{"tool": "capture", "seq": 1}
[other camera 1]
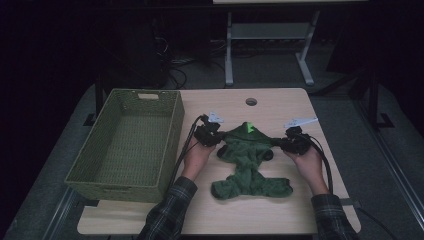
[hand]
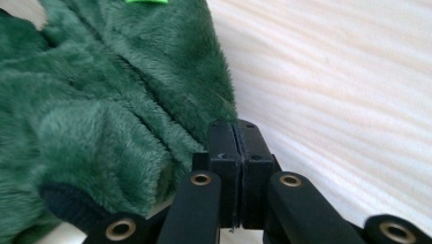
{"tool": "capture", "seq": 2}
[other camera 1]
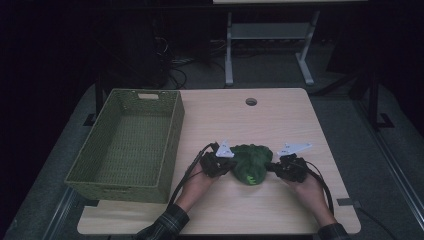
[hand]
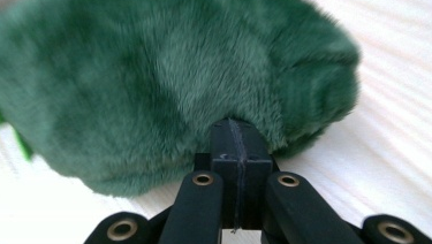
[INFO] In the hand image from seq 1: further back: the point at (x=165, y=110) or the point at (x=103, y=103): The point at (x=165, y=110)
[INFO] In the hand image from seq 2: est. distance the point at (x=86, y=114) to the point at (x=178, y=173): 4.6cm
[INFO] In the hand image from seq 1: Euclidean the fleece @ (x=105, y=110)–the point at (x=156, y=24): 4.1cm
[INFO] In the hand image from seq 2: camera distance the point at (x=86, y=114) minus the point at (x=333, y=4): -8.1cm
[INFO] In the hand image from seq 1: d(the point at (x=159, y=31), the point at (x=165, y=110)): 3.9cm
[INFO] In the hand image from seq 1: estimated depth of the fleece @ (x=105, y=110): 10.0cm
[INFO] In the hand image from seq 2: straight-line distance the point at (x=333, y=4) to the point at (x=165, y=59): 14.3cm
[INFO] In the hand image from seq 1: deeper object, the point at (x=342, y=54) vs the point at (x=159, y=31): The point at (x=342, y=54)
